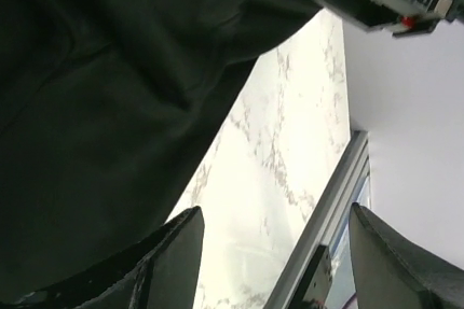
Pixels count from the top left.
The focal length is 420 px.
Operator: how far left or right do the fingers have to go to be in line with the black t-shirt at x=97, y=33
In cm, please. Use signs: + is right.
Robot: -6.8
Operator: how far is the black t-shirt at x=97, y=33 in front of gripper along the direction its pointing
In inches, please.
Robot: 2.5
